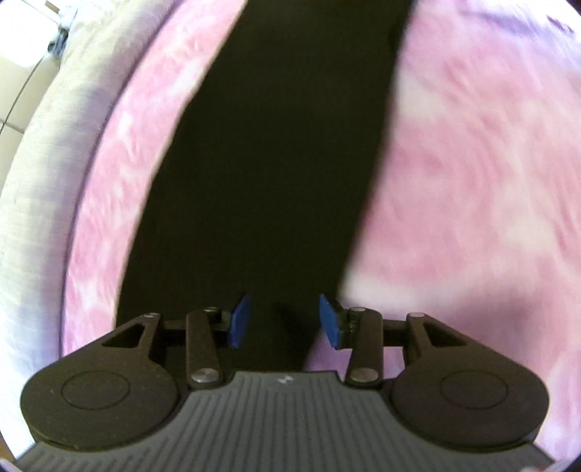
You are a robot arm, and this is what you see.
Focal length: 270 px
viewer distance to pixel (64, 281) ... 323 millimeters
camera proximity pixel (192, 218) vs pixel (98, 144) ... Pixel (192, 218)
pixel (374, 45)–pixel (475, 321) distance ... 214 millimeters
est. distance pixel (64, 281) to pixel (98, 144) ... 235 millimeters
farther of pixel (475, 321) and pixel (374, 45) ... Pixel (374, 45)
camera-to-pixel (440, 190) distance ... 140 millimeters
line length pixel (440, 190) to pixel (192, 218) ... 188 millimeters
